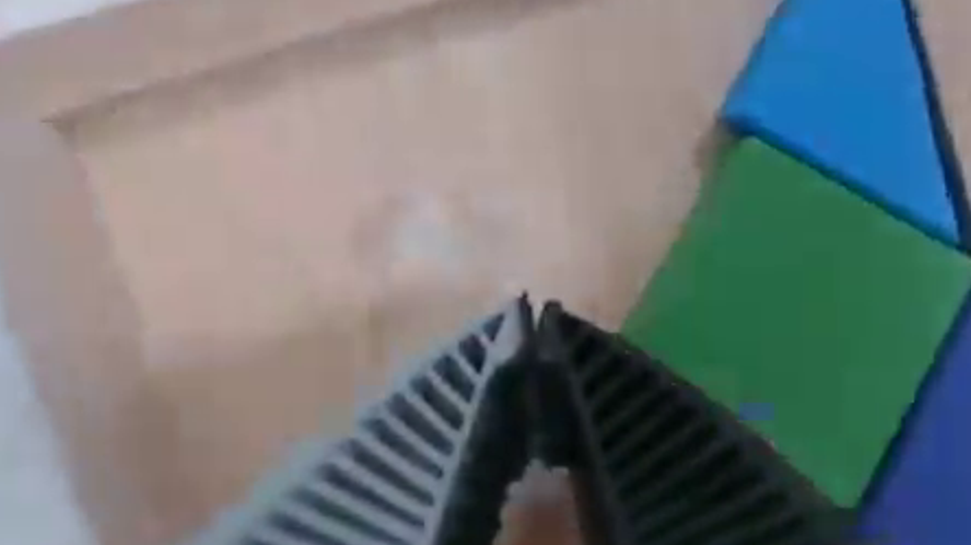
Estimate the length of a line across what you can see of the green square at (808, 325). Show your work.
Actual size: about 3.5 cm
Edge pixels: (673, 248), (918, 388)
Size in pixels = sqrt((918 - 673)^2 + (388 - 248)^2) = 282 px
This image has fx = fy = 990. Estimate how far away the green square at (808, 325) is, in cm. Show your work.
Distance = focal length * actual size / size in pixels = 990 * 3.5 / 282 = 12.3 cm
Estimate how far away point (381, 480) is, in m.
0.092
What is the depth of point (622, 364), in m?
0.107
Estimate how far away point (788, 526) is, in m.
0.084
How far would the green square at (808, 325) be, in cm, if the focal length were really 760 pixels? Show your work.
Distance = focal length * actual size / size in pixels = 760 * 3.5 / 282 = 9.4 cm
